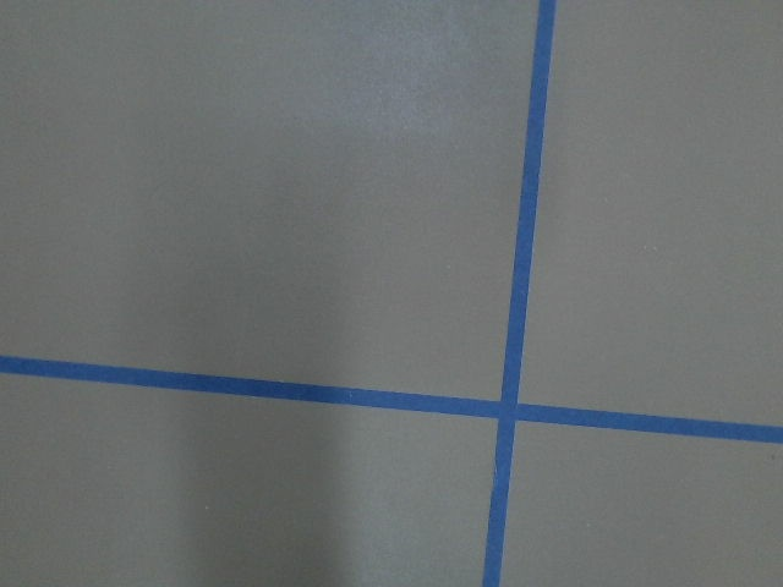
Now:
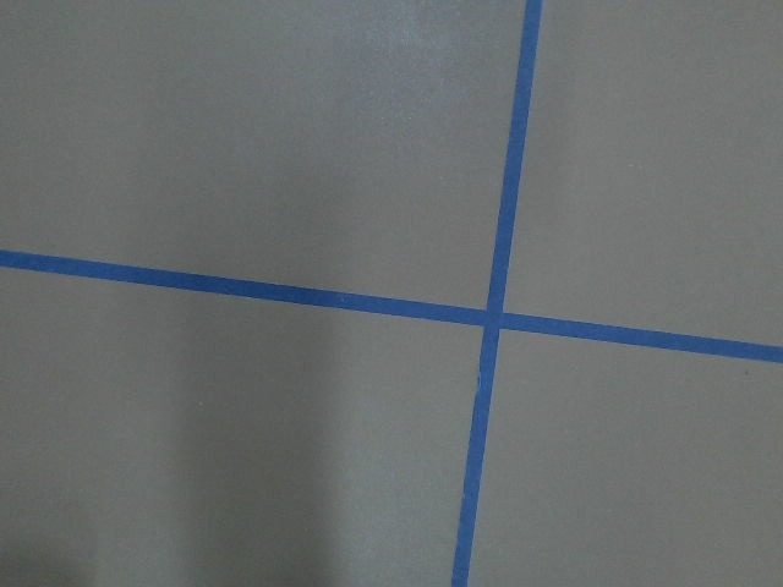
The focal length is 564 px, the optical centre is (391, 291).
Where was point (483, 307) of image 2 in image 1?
[497, 399]
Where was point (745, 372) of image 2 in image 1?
[772, 456]
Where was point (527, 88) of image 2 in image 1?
[536, 170]
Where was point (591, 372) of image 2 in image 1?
[611, 462]
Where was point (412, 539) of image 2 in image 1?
out of view
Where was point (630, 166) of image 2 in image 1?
[646, 248]
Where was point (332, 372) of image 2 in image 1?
[342, 471]
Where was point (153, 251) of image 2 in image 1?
[153, 351]
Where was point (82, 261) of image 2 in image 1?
[80, 364]
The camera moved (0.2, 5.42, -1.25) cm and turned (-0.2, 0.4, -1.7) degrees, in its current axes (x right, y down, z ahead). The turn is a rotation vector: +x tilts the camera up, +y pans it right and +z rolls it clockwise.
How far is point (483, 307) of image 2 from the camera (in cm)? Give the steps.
Same point in image 1: (497, 399)
Lens distortion: small
With the camera's turn undone = (497, 399) rotated by (0.2, -0.4, 1.7) degrees = (490, 400)
Disparity in y = 400 - 307 = 93 px
Pixels from centre = 400 - 291 = 109 px
Depth = (focal length × move down - pixels from centre × move ahead) / disparity = (564 × 5.42 - 109 × (-1.25)) / 93 = (3056.88 - (-136.25)) / 93 = 3193.13 / 93 = 34.3 cm
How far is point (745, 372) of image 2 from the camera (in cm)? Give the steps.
Same point in image 1: (772, 456)
Lens distortion: small
With the camera's turn undone = (772, 456) rotated by (0.2, -0.4, 1.7) degrees = (761, 464)
Disparity in y = 464 - 372 = 92 px
Pixels from centre = 464 - 291 = 173 px
Depth = (focal length × move down - pixels from centre × move ahead) / disparity = (564 × 5.42 - 173 × (-1.25)) / 92 = (3056.88 - (-216.25)) / 92 = 3273.13 / 92 = 35.6 cm
